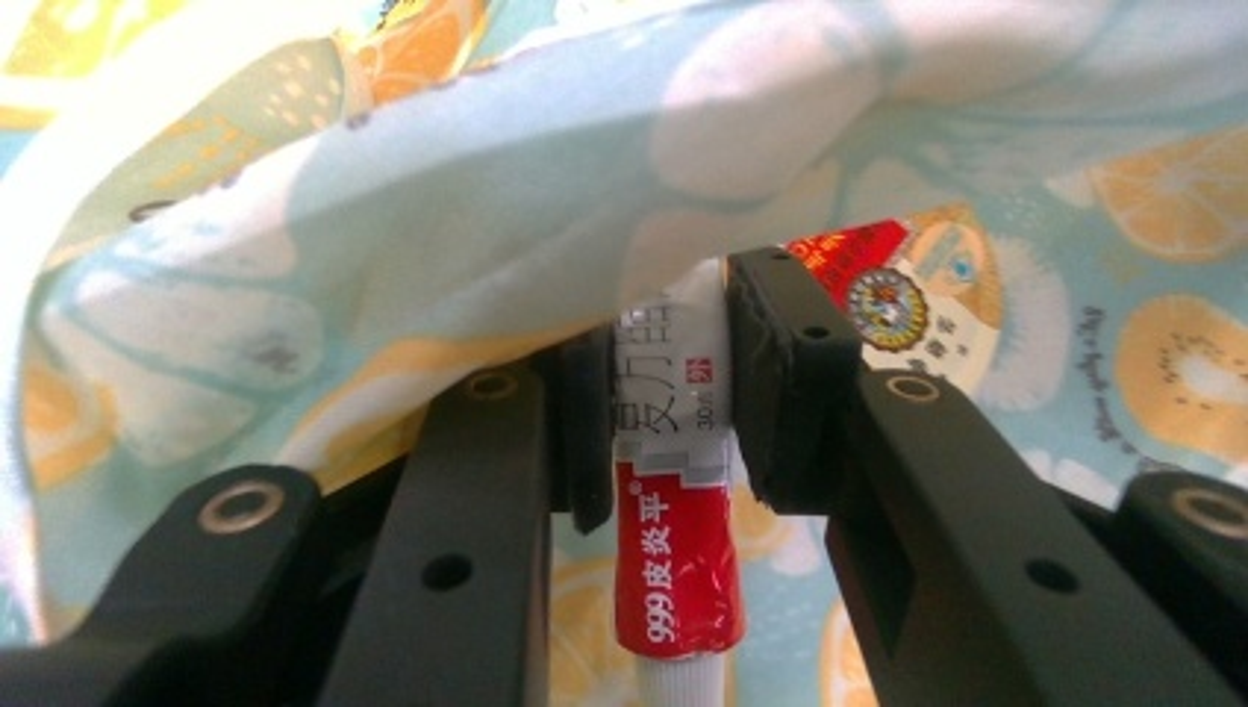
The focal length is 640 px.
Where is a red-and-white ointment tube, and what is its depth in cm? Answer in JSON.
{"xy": [678, 578], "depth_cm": 8.8}
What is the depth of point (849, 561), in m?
0.078
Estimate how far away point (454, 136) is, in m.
0.061
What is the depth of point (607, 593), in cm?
12.6
